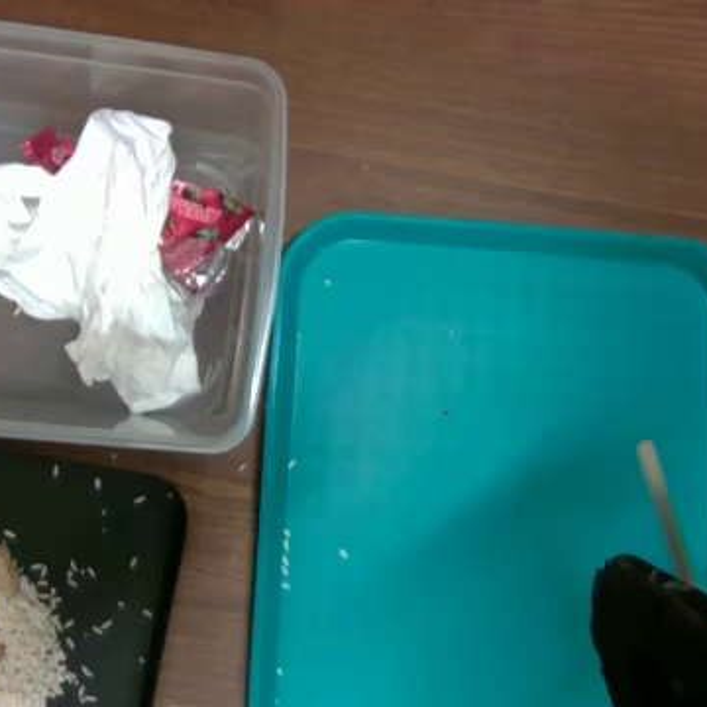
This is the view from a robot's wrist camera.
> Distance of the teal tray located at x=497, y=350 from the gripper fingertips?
336 mm.
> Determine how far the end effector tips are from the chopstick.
386 mm.
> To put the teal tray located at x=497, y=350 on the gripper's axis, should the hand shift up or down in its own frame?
Down.
